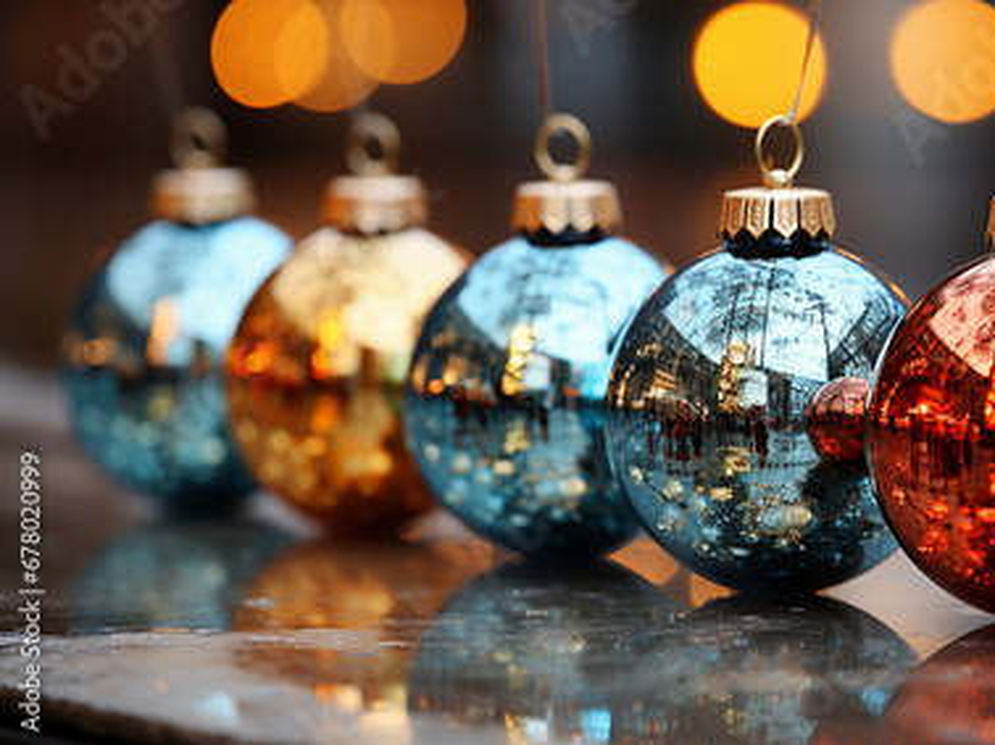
**Estimate how far from the lens the light blue christmas bauble located at (x=527, y=390) is.**
Around 574 mm.

**From where this photo was taken, how far away is the spot at pixel (x=377, y=322)?**
Around 621 mm.

**What's the spatial distance between the gold christmas bauble located at (x=340, y=359) and the blue christmas bauble located at (x=754, y=401)?**
Around 127 mm.

**How far are the spot at pixel (x=377, y=322) and the light blue christmas bauble located at (x=527, y=390) from each other?**
Around 62 mm.

**whats closer to the camera the blue christmas bauble located at (x=754, y=401) or the gold christmas bauble located at (x=340, y=359)**
The blue christmas bauble.

**Estimate the distance that separates the spot at pixel (x=327, y=333) and the spot at pixel (x=793, y=282).**
Around 131 mm.

